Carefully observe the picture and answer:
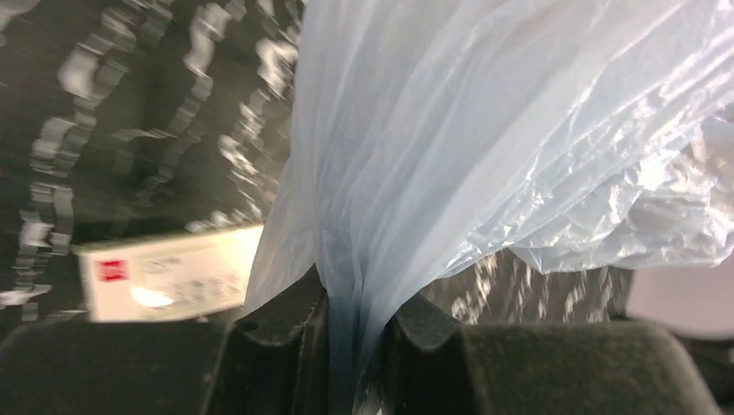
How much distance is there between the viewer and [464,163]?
0.114 meters

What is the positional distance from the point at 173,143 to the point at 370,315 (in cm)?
22.6

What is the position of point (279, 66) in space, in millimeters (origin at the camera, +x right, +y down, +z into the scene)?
(-65, -116, 299)

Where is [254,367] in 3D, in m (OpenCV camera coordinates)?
(-0.013, 0.019, 0.046)

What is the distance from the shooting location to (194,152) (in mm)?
271

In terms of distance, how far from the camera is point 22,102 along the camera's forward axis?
21.5 centimetres

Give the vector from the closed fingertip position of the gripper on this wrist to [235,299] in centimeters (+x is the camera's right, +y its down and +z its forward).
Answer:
(-8.6, 4.5, 11.7)

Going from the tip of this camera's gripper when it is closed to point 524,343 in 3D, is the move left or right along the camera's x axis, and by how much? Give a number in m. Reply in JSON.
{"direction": "right", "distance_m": 0.017}

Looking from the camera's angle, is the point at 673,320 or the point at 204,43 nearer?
the point at 204,43

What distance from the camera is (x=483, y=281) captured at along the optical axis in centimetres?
48.6

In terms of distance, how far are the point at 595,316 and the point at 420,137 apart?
2.479ft

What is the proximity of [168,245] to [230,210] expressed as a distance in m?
0.061

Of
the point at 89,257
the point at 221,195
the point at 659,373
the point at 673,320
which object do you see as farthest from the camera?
the point at 673,320

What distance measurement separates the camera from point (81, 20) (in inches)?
8.87

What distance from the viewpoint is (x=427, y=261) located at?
0.103 m

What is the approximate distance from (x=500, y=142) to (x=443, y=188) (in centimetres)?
2.6

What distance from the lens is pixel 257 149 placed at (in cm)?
29.7

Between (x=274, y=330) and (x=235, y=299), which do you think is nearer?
(x=274, y=330)

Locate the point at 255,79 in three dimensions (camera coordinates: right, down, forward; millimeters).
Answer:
(-81, -103, 289)

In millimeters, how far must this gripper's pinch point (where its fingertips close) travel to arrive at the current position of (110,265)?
163

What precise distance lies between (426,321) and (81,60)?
0.265 meters

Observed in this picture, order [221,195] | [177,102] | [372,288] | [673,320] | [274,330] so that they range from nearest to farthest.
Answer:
1. [274,330]
2. [372,288]
3. [177,102]
4. [221,195]
5. [673,320]

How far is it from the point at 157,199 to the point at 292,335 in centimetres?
23.9

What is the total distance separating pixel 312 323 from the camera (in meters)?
0.075

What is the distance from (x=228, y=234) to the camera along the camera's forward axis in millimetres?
257

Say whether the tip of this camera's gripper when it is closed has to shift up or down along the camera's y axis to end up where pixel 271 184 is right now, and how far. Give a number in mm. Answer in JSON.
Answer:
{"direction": "up", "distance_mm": 40}
